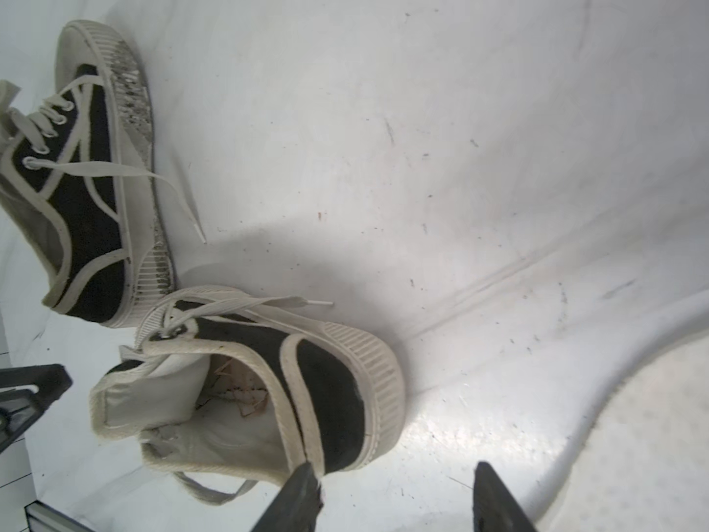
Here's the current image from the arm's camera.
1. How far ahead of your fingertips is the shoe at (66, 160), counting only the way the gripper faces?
About 197 millimetres
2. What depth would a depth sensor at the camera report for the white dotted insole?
About 149 millimetres
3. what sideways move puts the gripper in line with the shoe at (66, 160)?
Left: 248 millimetres
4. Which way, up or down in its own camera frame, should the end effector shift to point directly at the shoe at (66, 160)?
Up
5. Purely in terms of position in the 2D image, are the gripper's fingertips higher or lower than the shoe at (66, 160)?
Lower
